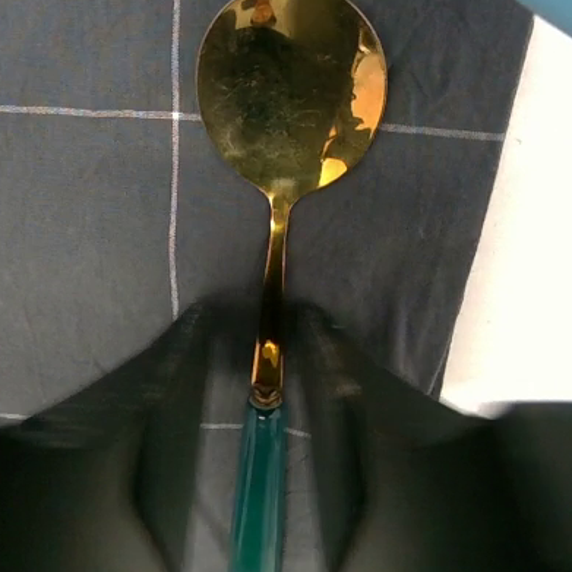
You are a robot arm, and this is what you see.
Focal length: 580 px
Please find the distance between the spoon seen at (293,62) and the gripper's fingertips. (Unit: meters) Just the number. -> 0.065
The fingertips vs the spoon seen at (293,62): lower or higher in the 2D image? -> lower
